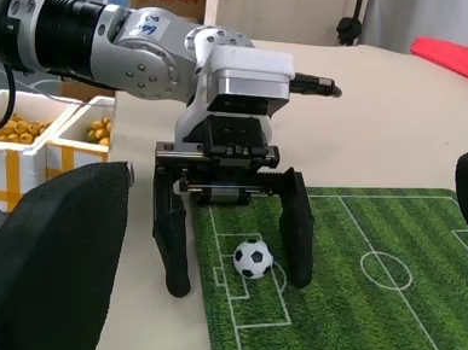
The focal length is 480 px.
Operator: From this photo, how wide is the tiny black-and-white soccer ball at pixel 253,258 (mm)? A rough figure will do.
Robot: 21 mm
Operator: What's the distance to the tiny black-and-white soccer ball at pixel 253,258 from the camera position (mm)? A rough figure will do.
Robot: 278 mm
